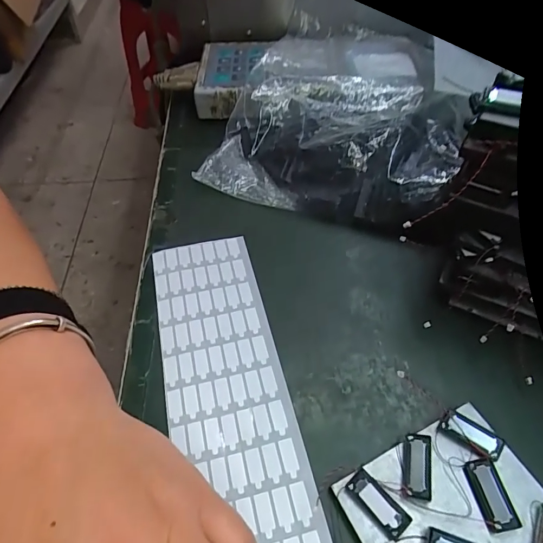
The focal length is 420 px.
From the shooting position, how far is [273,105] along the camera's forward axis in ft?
1.11

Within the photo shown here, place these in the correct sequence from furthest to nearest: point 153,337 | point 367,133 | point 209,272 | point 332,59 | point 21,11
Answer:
point 21,11
point 332,59
point 367,133
point 209,272
point 153,337

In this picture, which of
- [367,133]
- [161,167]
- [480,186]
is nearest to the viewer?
[480,186]

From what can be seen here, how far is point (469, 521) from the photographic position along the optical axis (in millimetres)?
170

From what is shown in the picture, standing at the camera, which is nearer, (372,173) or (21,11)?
(372,173)

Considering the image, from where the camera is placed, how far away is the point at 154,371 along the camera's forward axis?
22.3cm

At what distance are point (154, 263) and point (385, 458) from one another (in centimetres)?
17.6

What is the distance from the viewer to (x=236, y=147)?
33.8 centimetres

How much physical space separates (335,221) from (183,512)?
19.5 cm

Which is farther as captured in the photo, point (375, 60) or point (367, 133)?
point (375, 60)

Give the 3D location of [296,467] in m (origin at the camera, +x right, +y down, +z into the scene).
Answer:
(0.011, 0.089, 0.190)

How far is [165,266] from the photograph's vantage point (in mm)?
267

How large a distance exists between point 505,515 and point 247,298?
0.521ft

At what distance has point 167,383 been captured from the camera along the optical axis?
21.8 centimetres

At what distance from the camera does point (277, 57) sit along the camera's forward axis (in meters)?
0.35

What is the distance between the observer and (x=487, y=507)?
171 millimetres

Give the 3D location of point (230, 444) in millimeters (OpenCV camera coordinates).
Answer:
(-20, 82, 198)

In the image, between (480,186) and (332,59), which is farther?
(332,59)

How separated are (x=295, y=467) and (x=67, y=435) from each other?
3.85 inches

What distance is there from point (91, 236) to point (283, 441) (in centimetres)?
136.7

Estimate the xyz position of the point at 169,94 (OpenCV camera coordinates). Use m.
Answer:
(-0.100, -0.173, 0.407)

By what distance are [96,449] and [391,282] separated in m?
0.20

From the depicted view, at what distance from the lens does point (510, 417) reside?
0.23 meters
